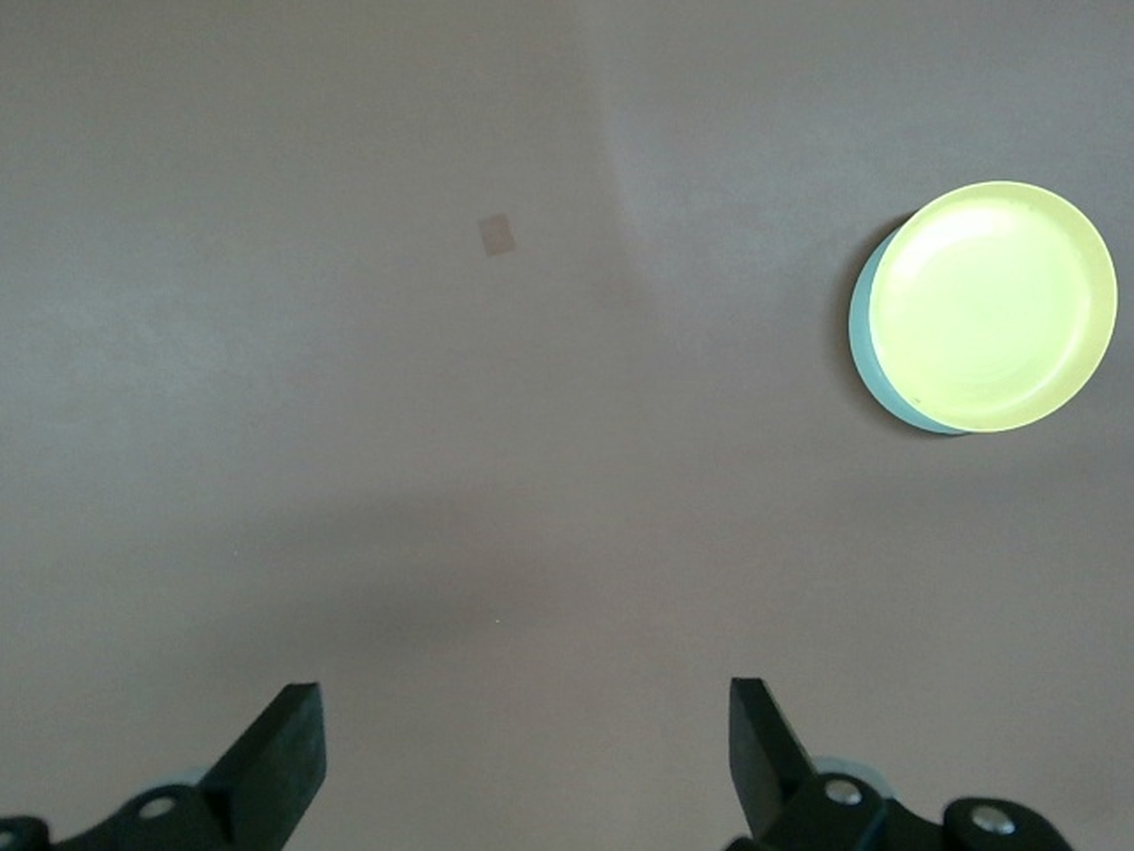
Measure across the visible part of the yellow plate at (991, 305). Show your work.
True size ~ 18.4 cm
Opposite edges: (983, 183), (983, 433)
Size in the image = 433 - 183 = 250 px
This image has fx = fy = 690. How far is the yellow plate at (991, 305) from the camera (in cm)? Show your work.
Distance = focal length * true size / size in the image = 690 * 18.4 / 250 = 50.8 cm
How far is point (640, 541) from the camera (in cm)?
57.0
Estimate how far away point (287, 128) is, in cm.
53.1
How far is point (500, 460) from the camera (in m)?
0.563
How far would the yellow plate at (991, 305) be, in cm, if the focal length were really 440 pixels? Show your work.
Distance = focal length * true size / size in the image = 440 * 18.4 / 250 = 32.4 cm
